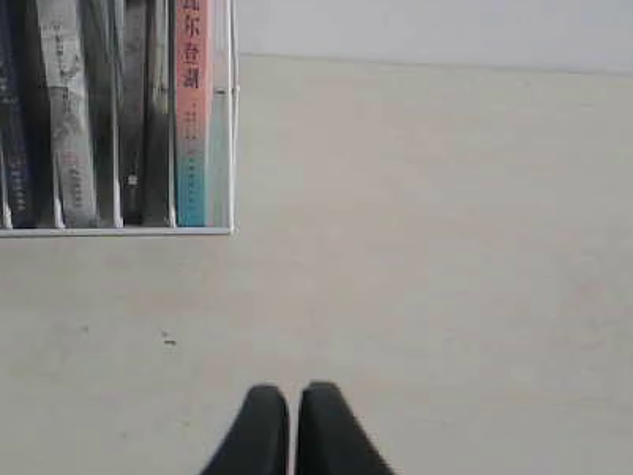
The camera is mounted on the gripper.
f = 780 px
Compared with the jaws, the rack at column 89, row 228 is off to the left.
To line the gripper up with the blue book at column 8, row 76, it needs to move 14.5cm to the left.
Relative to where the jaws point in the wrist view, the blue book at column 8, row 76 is 0.7cm up.
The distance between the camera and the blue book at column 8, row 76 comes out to 40.0cm.
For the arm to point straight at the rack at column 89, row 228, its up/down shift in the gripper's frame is 8.4cm down.
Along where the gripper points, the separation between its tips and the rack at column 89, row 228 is 32.8cm.
